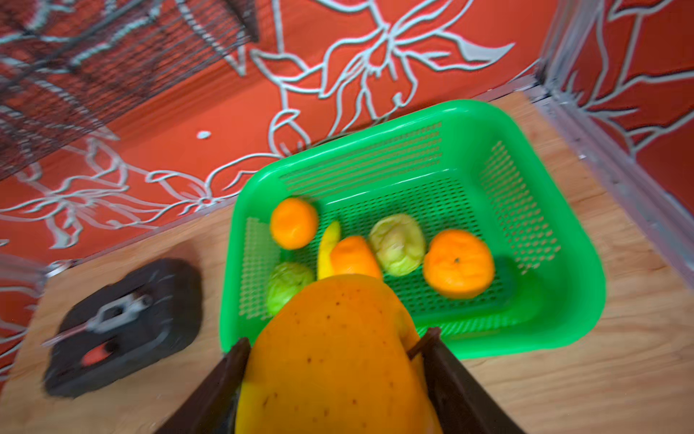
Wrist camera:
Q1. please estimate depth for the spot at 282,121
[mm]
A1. ~417 mm

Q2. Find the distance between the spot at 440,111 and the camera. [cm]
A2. ~31.4 cm

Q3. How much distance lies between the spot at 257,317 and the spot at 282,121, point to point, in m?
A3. ~0.291 m

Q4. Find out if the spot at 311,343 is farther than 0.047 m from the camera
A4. Yes

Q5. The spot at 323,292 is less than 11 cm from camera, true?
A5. Yes

